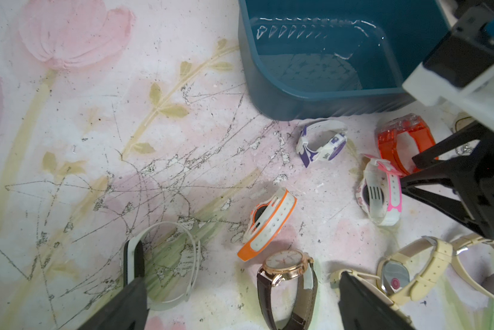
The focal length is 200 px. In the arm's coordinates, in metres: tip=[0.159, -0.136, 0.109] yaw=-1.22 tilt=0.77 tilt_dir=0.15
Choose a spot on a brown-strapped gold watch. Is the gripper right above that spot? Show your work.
Brown-strapped gold watch: at (289, 264)
Where the gripper would land: (224, 263)
Error right in the image ≈ 0.054 m
Error up in the image ≈ 0.002 m
Image right, in the arm's axes = (cos(yaw), sin(yaw)) = (cos(-1.22), sin(-1.22)) = (0.344, -0.939)
Image up, in the arm's axes = (-sin(yaw), cos(yaw)) = (0.939, 0.344)
Move = error right × image right + error up × image up = 0.054 × (0.344, -0.939) + 0.002 × (0.939, 0.344) = (0.020, -0.050) m
Goal = tip + move = (0.159, -0.136) + (0.020, -0.050) = (0.179, -0.186) m
Length of the move = √(0.020² + (-0.050)²) = 0.054 m
Lined up (within 0.02 m)? 0.054 ≥ 0.02, so no
